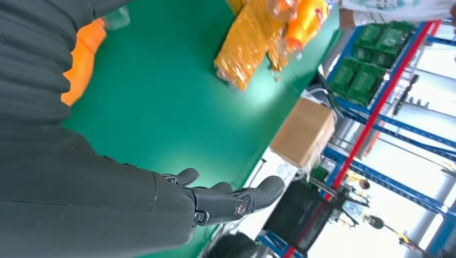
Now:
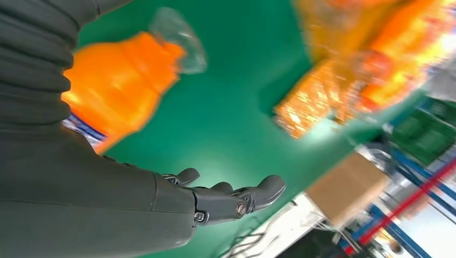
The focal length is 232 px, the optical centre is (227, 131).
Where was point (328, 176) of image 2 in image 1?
[286, 126]
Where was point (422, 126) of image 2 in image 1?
[354, 71]
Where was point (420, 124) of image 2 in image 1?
[352, 70]
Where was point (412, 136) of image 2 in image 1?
[348, 83]
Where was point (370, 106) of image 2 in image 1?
[296, 46]
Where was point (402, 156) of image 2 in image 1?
[345, 101]
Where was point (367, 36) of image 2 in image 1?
out of view
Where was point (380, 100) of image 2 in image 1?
[302, 37]
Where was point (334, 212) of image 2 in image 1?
[299, 155]
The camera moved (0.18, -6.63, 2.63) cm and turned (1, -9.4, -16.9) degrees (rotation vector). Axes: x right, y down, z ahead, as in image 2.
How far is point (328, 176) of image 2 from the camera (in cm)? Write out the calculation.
Same point in image 1: (286, 126)
Lens distortion: small
Corrected for the turn = (286, 126) rotated by (-1, 9.4, 16.9) degrees = (326, 154)
Disparity in y = 154 − 176 = -22 px
Pixels from centre = 154 − 131 = 23 px
Depth = (focal length × move down − pixels from centre × move ahead) ÷ disparity = (232 × (-6.63) − 23 × 2.63) ÷ (-22) = (-1538.16 − 60.49) ÷ (-22) = -1598.65 ÷ (-22) = 72.7 cm
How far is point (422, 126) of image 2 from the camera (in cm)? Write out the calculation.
Same point in image 1: (354, 71)
Lens distortion: small
Corrected for the turn = (354, 71) rotated by (-1, 9.4, 16.9) degrees = (421, 118)
Disparity in y = 118 − 126 = -8 px, too small to triangulate
Depth ≈ 203.2 cm
